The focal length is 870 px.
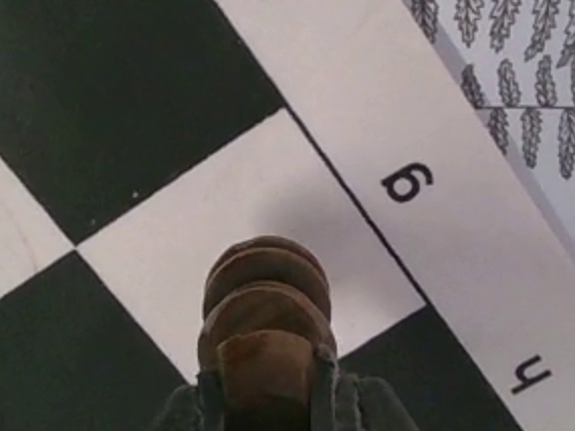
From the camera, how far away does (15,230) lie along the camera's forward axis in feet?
0.403

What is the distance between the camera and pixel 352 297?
130 millimetres

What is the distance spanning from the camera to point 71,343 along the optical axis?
0.130m

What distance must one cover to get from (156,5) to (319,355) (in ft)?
0.163

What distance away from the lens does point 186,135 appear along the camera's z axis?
119 mm

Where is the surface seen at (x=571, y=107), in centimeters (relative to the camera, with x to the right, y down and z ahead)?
(4.0, -1.5, 12.3)

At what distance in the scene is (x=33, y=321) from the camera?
12.8 centimetres

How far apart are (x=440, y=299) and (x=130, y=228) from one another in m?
0.047

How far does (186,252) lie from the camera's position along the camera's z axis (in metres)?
0.126

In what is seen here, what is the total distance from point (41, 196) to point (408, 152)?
0.052 m

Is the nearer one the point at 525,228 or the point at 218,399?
the point at 218,399

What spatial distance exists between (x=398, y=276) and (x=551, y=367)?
0.095 feet

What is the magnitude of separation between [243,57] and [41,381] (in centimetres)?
5.8

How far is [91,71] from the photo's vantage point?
115mm

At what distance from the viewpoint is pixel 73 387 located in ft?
0.436

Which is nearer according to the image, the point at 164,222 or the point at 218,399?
the point at 218,399

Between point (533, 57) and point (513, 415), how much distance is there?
5.6cm

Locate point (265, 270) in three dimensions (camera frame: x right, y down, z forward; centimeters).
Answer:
(-0.3, 0.7, 11.5)

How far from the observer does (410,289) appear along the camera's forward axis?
130 millimetres

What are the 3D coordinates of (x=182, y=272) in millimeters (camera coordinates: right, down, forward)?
(-15, 8, 127)
